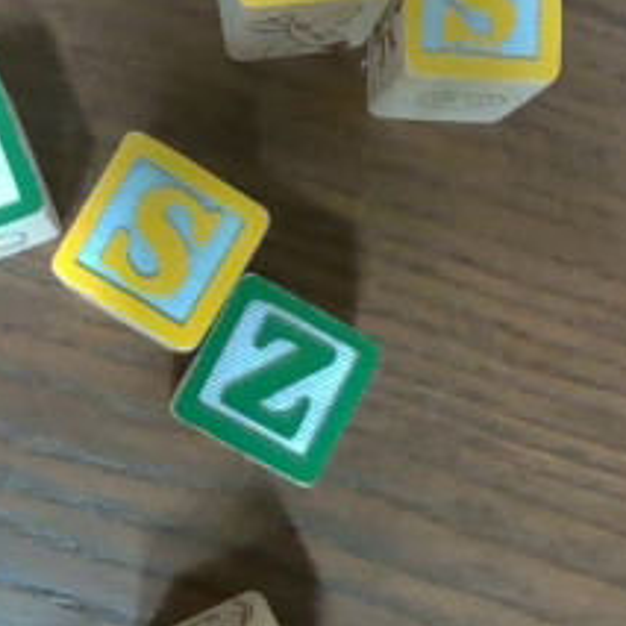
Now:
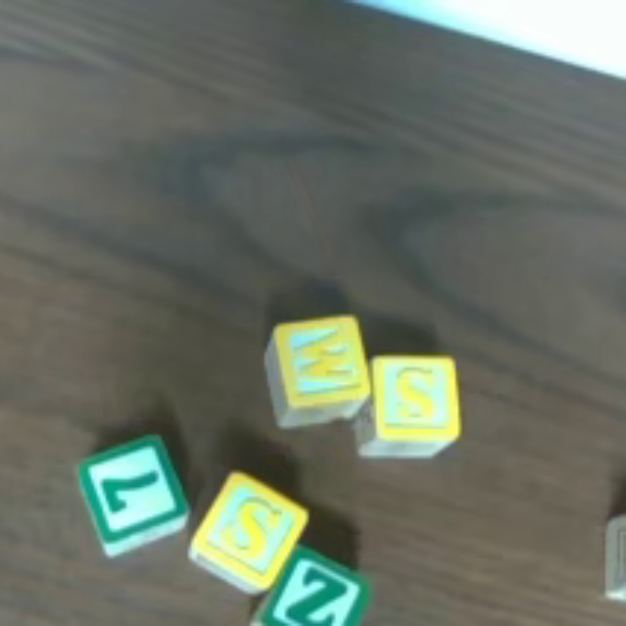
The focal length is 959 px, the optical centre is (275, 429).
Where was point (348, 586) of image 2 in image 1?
[336, 350]
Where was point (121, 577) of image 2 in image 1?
out of view
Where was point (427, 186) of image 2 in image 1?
out of view
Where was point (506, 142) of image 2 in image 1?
out of view
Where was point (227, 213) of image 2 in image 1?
out of view
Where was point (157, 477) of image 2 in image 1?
out of view
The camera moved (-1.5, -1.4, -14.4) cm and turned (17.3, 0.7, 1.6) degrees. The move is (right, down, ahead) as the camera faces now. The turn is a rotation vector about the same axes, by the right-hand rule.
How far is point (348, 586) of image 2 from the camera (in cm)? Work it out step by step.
Same point in image 1: (336, 350)
Lens distortion: small
Corrected for the turn = (336, 350) rotated by (-17.3, -0.7, -1.6) degrees = (327, 642)
Parallax in y = 642 - 586 = 56 px
Pixels from centre = 642 - 429 = 213 px
Depth = (focal length * move down - pixels from centre * move ahead) / parallax = (959 * (-1.4) - 213 * (-14.4)) / 56 = (-1342.6 - (-3067.2)) / 56 = 1724.6 / 56 = 30.8 cm
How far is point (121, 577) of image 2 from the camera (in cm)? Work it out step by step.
Same point in image 1: out of view, so can't triangulate
Depth by eye ≈ 33.7 cm
